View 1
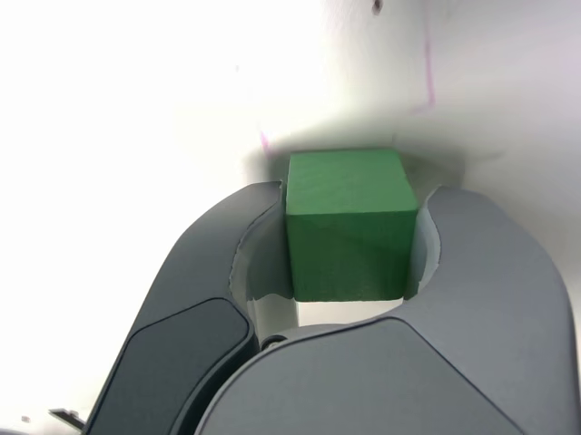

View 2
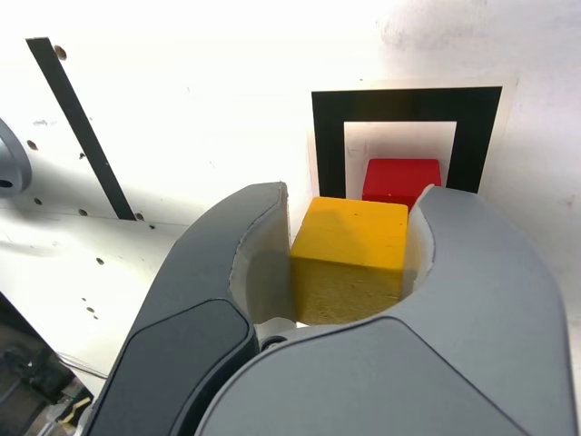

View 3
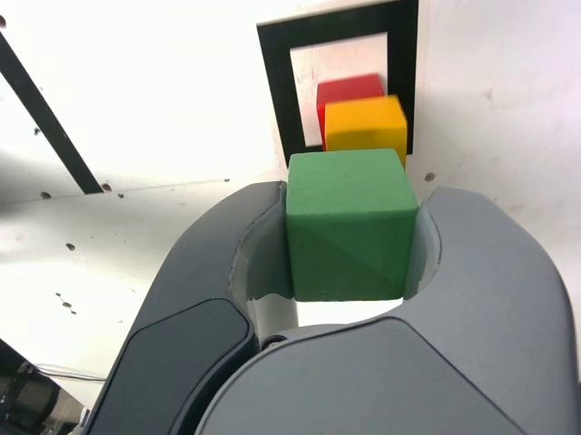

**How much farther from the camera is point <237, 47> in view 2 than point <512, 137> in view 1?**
2.8 inches

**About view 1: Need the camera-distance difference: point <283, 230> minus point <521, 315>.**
1.8 inches

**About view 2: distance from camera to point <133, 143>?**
10.3 inches

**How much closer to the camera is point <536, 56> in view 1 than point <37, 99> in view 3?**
6.0 inches

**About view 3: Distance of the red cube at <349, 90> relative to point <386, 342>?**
7.6 inches

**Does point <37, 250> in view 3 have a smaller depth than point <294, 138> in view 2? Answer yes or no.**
no

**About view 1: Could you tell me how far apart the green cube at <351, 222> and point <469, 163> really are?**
2.6 inches

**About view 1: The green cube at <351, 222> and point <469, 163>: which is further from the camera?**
point <469, 163>

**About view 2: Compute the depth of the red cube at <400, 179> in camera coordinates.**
7.6 inches

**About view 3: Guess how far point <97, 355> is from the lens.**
20.5 inches

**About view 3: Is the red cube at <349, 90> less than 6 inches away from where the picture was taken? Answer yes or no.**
no

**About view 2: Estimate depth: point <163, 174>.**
10.7 inches

